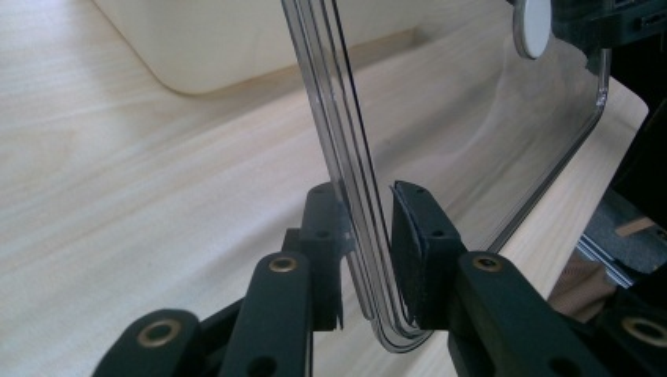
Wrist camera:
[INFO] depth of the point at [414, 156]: 254mm
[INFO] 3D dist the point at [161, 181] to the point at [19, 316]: 83mm
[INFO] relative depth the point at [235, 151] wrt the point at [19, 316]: 74mm
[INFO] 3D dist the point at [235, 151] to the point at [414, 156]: 128mm
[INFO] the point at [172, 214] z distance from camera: 183mm
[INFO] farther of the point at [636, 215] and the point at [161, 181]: the point at [636, 215]
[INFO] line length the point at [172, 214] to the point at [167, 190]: 15mm
